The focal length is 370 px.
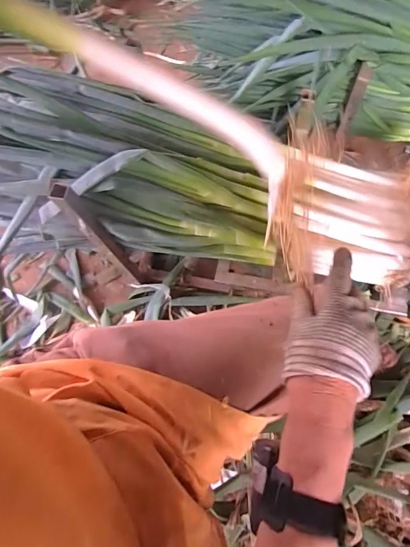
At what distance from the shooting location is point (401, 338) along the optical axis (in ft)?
2.734

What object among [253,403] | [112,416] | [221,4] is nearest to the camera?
[112,416]

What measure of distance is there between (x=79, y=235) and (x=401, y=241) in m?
0.603

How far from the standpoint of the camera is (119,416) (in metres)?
0.399

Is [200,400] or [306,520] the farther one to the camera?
[200,400]

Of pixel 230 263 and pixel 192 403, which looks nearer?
pixel 192 403

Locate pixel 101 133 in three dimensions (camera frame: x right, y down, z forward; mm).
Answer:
(-164, -235, 605)

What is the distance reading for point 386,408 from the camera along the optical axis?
71.1 centimetres

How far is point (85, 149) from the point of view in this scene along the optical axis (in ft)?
1.989

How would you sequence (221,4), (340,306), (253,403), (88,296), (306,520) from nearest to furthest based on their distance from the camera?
(306,520) < (340,306) < (253,403) < (221,4) < (88,296)

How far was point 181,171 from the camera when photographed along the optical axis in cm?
63.4

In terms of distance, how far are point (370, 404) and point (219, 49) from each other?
77.2 cm

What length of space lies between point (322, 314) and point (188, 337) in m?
0.169

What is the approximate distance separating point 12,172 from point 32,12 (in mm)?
436

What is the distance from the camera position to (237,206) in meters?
0.664

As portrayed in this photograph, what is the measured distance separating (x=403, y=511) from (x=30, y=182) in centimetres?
82.8

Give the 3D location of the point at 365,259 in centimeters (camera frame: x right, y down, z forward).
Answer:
(30.4, -3.1, 67.2)

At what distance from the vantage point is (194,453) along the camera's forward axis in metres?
0.433

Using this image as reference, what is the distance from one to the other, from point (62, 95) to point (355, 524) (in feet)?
2.911

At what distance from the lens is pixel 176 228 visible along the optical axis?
665 millimetres

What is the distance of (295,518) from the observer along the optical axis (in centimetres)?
29.5

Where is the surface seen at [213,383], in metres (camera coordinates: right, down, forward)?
(0.014, 0.113, 0.431)

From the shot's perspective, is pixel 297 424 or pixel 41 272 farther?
pixel 41 272
